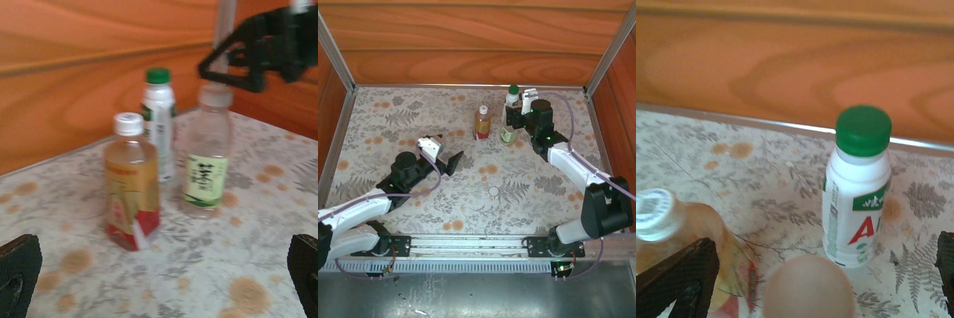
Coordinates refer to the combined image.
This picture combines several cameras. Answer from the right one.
how far is the white bottle seen at (857, 205) off the gripper centerline, left or right?
right by 27 mm
my fingertips and the pale cap seen at (808, 288), less than 60 mm apart?
yes
How far is the white bottle seen at (857, 205) from me, looking through this camera?
approx. 211 mm
